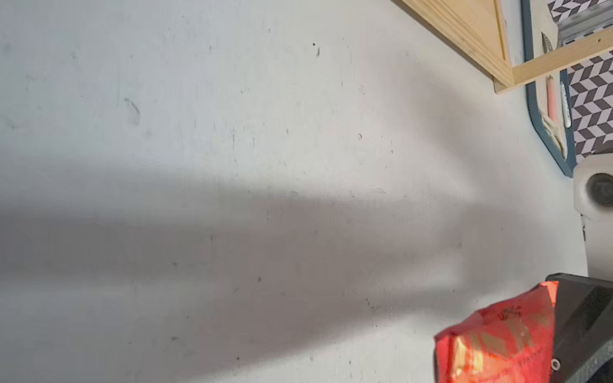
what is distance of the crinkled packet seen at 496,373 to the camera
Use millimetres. ~99 millimetres
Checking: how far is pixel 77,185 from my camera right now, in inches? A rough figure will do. ~6 inches
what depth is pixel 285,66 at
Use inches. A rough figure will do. ~8 inches
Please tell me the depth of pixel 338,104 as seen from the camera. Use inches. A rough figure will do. ~9 inches
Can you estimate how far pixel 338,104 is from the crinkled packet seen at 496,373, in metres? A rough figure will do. ~0.16 metres
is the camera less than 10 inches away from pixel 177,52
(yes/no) Yes
